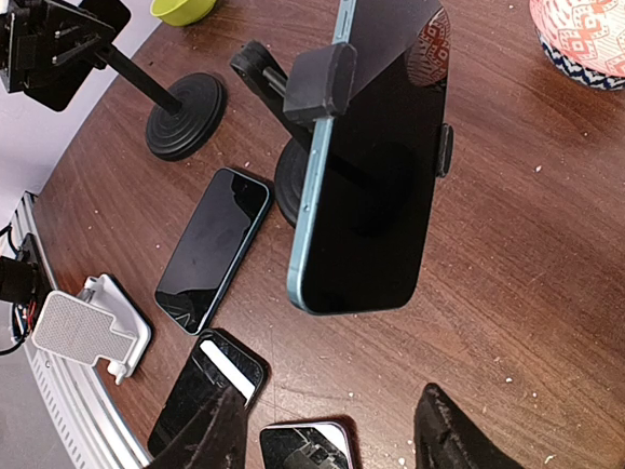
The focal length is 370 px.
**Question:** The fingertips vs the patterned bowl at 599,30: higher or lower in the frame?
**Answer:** lower

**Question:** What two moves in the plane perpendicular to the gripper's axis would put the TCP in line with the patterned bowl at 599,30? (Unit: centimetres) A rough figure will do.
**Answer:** 24 cm right, then 14 cm up

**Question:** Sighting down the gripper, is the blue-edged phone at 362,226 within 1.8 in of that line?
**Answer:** yes

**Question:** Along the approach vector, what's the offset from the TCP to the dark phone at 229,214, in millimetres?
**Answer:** roughly 225 mm

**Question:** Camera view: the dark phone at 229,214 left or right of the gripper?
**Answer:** left

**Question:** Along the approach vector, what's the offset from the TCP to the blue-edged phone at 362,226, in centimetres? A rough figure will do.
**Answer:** roughly 5 cm

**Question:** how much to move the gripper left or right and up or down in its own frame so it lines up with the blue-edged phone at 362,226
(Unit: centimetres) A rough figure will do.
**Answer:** 1 cm right, then 3 cm up

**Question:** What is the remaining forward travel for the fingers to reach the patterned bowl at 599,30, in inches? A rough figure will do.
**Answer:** roughly 8 in

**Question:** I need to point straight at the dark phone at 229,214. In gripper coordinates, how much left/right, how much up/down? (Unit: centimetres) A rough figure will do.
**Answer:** 8 cm left, then 5 cm down

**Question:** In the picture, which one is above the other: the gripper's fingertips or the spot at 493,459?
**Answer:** the gripper's fingertips

